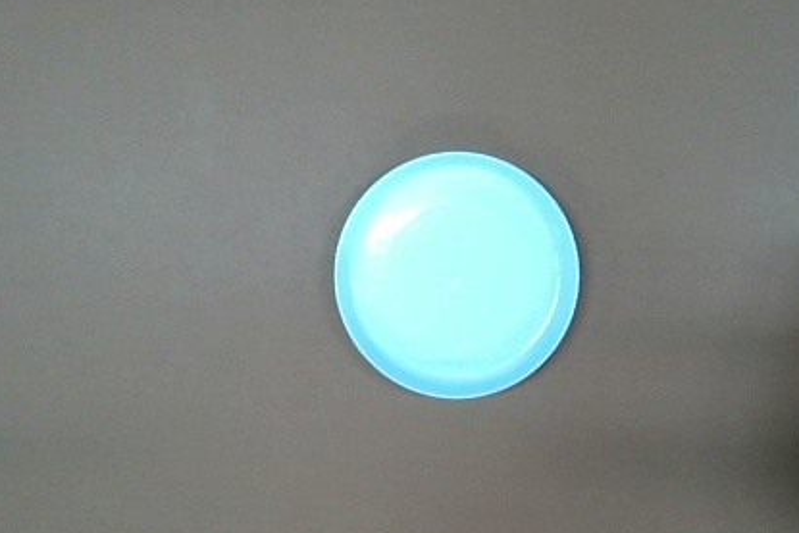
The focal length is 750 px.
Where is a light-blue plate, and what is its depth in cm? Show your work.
Pixel: (457, 258)
Endpoints: (457, 152), (457, 397)
Size in the image = 397 − 152 = 245 px
Real size ≈ 18.4 cm
Distance from the camera = focal length × real size ÷ size in the image = 750 × 18.4 ÷ 245 = 56.3 cm
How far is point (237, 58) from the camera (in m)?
0.565
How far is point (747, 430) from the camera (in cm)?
58.9
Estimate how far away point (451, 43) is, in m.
0.555
